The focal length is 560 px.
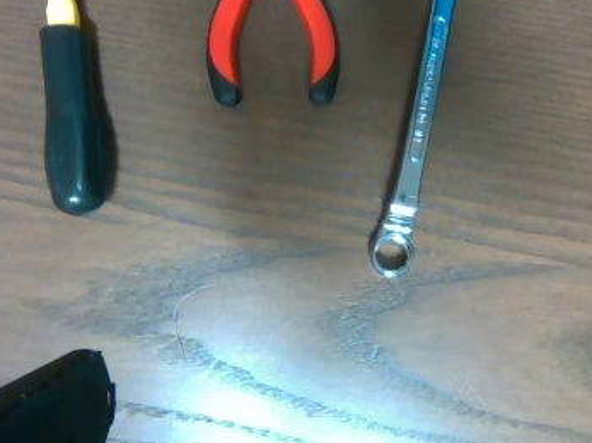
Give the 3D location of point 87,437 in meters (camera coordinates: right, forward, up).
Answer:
(-0.033, 0.097, -0.035)

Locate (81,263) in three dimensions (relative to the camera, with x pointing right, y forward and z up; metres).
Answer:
(-0.088, 0.250, -0.017)

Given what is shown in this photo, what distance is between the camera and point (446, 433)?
244 mm

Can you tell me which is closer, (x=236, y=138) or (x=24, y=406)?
(x=24, y=406)

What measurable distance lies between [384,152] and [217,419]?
13.6cm

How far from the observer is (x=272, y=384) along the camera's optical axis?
0.247m

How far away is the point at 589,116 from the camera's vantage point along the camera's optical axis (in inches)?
9.53

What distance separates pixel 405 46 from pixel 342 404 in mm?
162

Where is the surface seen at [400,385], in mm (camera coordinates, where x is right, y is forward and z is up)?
(47, 245, -73)

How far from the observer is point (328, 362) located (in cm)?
24.6

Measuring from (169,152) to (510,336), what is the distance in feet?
0.564

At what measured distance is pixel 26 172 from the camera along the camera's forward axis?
0.250 meters

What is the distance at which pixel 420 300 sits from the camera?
0.802ft

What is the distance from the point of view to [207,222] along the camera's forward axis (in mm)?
248

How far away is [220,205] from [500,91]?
0.137 meters

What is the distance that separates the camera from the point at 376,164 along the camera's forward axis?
24.6 centimetres

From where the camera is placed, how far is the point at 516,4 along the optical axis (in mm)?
243

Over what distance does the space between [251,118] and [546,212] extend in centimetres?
14.1

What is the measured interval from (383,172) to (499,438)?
0.429 feet

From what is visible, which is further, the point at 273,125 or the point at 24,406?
the point at 273,125

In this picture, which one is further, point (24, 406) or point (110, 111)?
point (110, 111)
